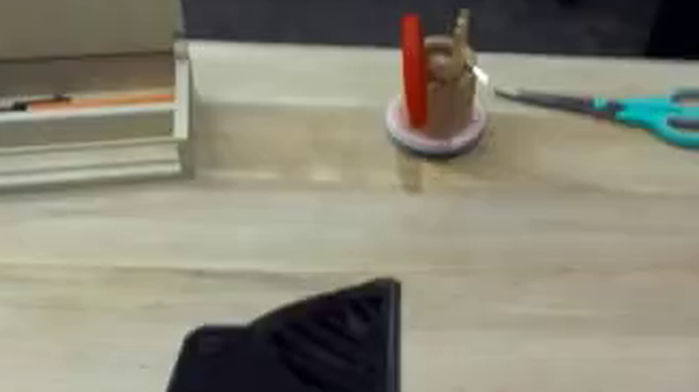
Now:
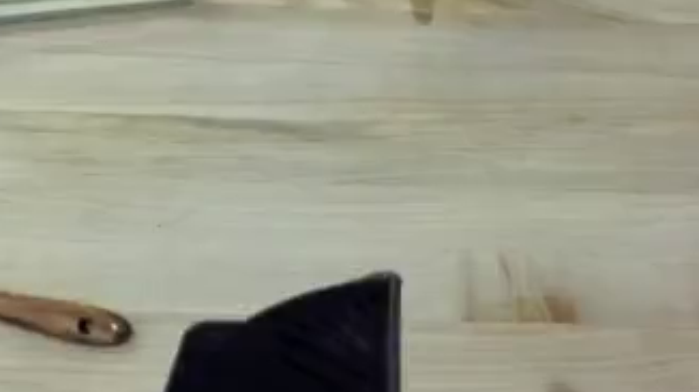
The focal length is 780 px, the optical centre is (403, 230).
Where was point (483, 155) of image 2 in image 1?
[476, 301]
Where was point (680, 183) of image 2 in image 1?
[676, 325]
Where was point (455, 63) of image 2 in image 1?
[444, 224]
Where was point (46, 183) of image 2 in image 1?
[30, 328]
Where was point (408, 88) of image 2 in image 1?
[399, 245]
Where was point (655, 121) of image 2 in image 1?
[641, 271]
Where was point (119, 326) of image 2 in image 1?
out of view
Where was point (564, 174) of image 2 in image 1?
[559, 318]
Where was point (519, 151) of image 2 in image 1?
[512, 297]
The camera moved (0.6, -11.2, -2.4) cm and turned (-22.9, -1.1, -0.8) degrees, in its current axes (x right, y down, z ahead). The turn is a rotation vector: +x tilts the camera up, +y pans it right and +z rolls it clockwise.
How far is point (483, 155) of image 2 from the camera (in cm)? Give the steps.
Same point in image 1: (476, 301)
Lens distortion: small
Without the rotation = (476, 301) rotated by (22.9, 1.1, 0.8) degrees = (496, -18)
Disparity in y = -18 - 155 = -173 px
Pixels from centre = -18 - 230 = -248 px
Depth = (focal length · move down - pixels from centre · move ahead) / disparity = (780 · (-11.2) - (-248) · (-2.4)) / (-173) = (-8736 - 595.2) / (-173) = -9331.2 / (-173) = 53.9 cm
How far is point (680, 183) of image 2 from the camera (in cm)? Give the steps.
Same point in image 1: (676, 325)
Lens distortion: small
Without the rotation = (676, 325) rotated by (22.9, 1.1, 0.8) degrees = (703, 11)
Disparity in y = 11 - 183 = -172 px
Pixels from centre = 11 - 230 = -219 px
Depth = (focal length · move down - pixels from centre · move ahead) / disparity = (780 · (-11.2) - (-219) · (-2.4)) / (-172) = (-8736 - 525.6) / (-172) = -9261.6 / (-172) = 53.8 cm
